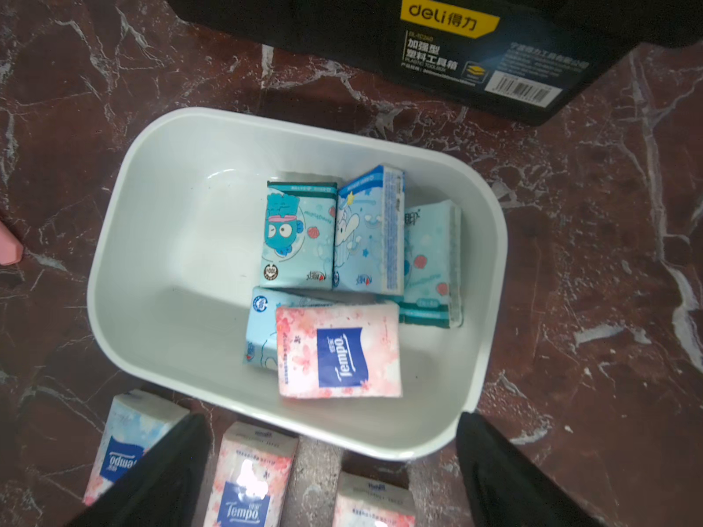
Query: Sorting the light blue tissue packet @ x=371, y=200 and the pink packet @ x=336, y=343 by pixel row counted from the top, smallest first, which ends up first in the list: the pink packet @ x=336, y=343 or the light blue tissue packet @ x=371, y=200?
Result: The light blue tissue packet.
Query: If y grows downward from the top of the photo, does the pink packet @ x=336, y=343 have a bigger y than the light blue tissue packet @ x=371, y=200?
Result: Yes.
